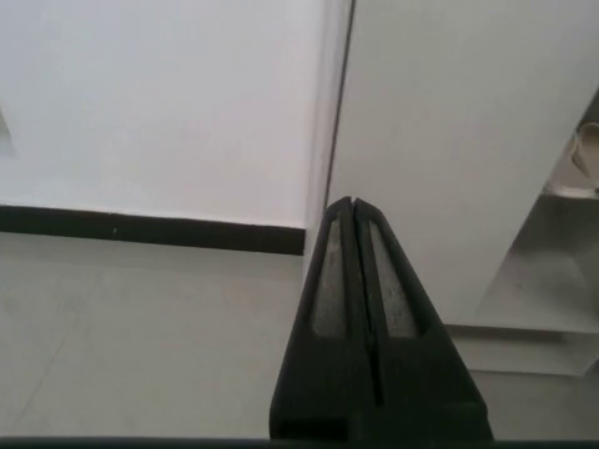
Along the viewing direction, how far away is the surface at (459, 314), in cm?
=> Roughly 52.6 cm.
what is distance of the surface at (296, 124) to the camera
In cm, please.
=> Approximately 60.8 cm.
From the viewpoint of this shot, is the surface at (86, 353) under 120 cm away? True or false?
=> true
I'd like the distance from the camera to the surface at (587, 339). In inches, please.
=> I'd estimate 23.6 in.
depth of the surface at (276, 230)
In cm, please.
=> Roughly 71.7 cm.
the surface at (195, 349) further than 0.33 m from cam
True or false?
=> true
